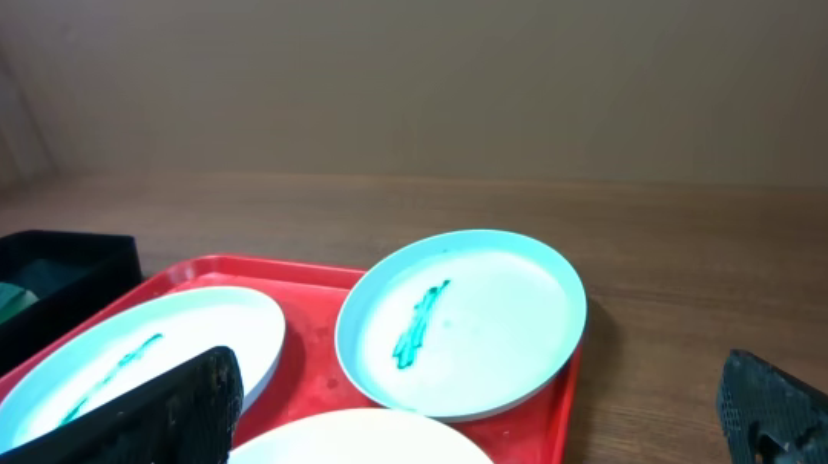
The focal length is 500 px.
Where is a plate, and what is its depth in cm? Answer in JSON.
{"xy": [462, 316], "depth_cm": 38.4}
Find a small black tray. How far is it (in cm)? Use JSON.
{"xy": [57, 261], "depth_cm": 53.9}
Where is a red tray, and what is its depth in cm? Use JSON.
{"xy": [520, 437], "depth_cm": 29.6}
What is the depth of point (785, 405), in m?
0.075
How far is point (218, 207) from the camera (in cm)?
65.7
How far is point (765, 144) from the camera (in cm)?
56.0
